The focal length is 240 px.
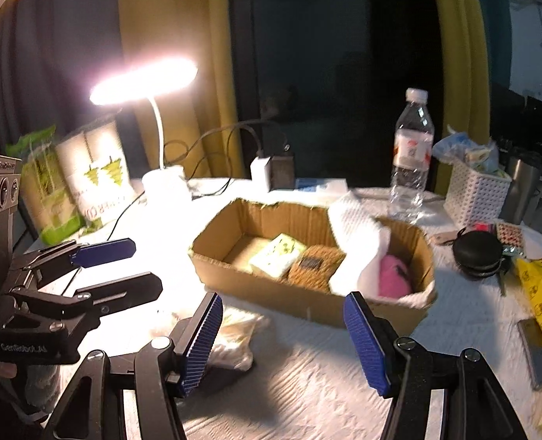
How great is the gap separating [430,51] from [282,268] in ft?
3.187

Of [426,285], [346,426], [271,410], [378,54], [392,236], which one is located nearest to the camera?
[346,426]

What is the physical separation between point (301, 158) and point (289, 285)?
29.50 inches

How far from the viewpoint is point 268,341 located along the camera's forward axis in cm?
22.8

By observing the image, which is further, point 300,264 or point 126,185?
point 126,185

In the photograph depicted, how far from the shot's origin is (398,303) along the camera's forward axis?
0.558 feet

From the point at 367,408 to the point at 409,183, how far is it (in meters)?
0.317

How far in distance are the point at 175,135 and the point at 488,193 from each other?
2.292 feet

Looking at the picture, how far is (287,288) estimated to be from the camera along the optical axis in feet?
0.689

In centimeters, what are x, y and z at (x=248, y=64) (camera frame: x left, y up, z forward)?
(8.0, 50.7, 66.4)

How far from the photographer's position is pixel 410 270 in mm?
265

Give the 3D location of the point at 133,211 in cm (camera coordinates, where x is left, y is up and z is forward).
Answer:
(30.7, 2.1, 47.4)

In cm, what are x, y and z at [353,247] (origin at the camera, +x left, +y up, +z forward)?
(-9.1, -3.0, 25.5)

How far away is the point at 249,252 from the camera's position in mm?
340

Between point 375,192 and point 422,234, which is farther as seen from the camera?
point 375,192

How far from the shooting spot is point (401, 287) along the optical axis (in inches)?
8.37

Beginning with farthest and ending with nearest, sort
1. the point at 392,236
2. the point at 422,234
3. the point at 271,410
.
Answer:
the point at 392,236 → the point at 422,234 → the point at 271,410

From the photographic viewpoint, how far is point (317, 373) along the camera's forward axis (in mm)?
192

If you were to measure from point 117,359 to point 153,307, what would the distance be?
9.37 inches

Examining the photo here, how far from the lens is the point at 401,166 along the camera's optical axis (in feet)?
1.066

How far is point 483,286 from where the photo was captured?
0.229 metres

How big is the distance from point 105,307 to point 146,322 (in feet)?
0.607

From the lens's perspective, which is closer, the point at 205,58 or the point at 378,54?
the point at 205,58
